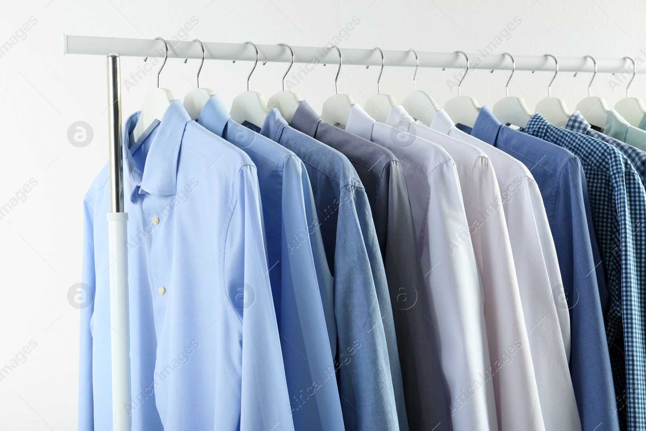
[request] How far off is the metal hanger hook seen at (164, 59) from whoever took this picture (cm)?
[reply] ~93.4cm.
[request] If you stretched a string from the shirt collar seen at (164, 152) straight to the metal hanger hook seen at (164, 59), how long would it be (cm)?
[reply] ~11.4cm.
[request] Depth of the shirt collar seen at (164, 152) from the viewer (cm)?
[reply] ~90.9cm.
